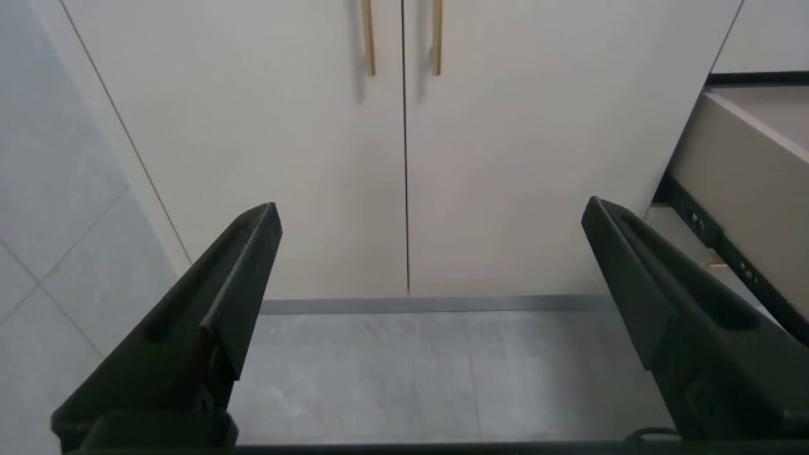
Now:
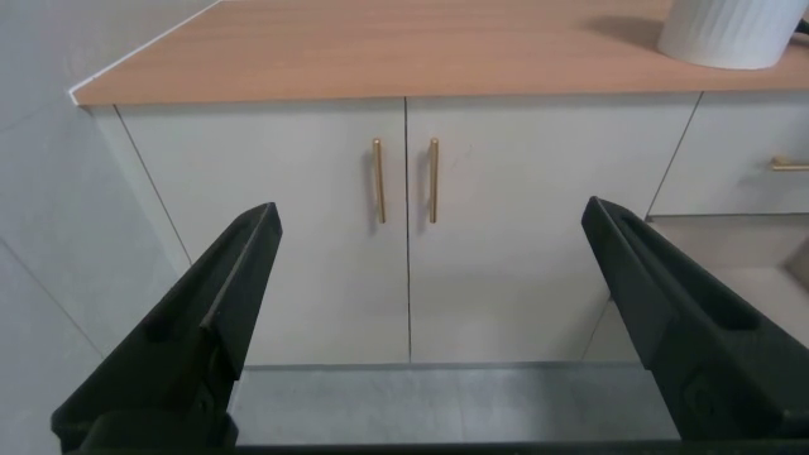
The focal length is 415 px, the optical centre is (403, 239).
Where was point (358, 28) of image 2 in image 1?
out of view
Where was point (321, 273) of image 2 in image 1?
[299, 163]
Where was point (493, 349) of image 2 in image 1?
[508, 278]
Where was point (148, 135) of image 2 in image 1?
out of view
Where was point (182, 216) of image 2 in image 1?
[120, 73]
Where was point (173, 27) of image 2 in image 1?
out of view
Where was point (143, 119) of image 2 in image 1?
out of view
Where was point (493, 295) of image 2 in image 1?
[510, 197]
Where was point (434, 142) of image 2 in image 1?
out of view
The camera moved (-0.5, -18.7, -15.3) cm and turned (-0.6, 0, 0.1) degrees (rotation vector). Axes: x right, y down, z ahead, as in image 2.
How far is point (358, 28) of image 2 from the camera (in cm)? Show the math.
Match in image 1: out of view, so can't triangulate
Depth: about 76.9 cm
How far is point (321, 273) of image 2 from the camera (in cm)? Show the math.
Match in image 1: (299, 163)
Lens distortion: small
With the camera's turn undone = (299, 163) rotated by (0.6, 0, -0.1) degrees = (299, 159)
Disparity in y = 159 - 273 = -114 px
Pixels from centre = 159 - 239 = -80 px
Depth = (focal length * move down - pixels from centre * move ahead) / disparity = (415 * (-18.7) - (-80) * (-15.3)) / (-114) = (-7760.5 - 1224) / (-114) = -8984.5 / (-114) = 78.8 cm
